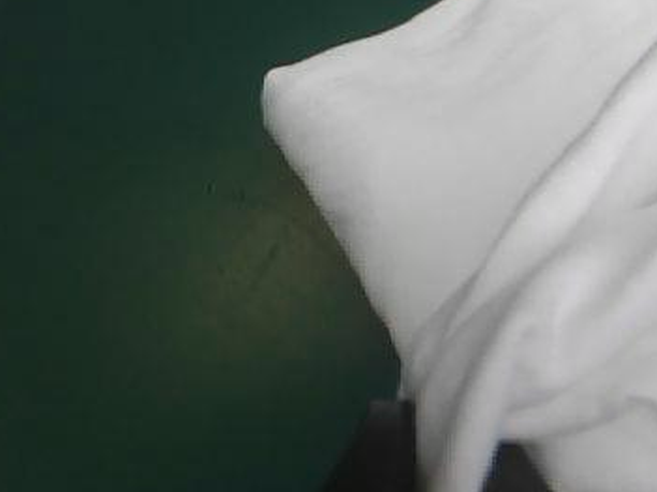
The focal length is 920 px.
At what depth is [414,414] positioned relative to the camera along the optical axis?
113 mm

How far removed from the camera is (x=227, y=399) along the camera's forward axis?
29.6 cm

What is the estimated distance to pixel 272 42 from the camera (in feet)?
1.07

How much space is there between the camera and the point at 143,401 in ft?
1.00

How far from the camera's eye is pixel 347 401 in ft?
0.93

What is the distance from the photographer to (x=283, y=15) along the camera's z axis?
1.077ft

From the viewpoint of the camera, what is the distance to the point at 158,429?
300 millimetres
